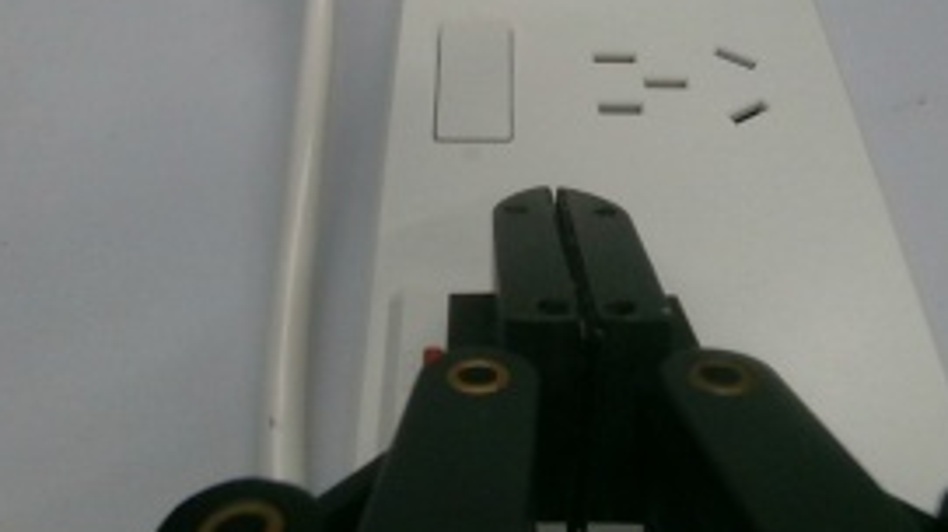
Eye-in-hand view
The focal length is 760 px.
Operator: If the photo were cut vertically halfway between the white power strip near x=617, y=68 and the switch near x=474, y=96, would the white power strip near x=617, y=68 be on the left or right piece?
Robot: right
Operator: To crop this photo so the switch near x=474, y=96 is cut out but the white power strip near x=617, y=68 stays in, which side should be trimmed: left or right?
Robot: left
